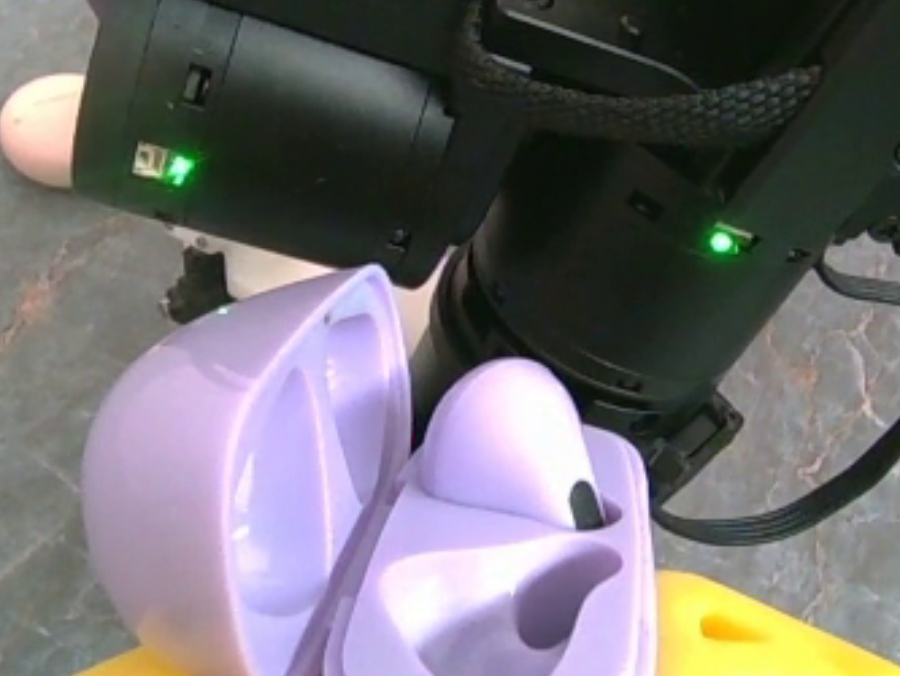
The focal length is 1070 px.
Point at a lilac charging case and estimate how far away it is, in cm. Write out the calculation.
Pixel: (271, 547)
Edges: (101, 577), (652, 577)
Size in pixels = 652 - 101 = 551 px
Physical size ≈ 3.6 cm
Distance from the camera = focal length * physical size / size in pixels = 1070 * 3.6 / 551 = 7.0 cm
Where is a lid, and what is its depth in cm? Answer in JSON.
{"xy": [247, 447], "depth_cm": 6.1}
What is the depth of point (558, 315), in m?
0.187
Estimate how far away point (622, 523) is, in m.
0.078
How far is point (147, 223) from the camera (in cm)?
39.0
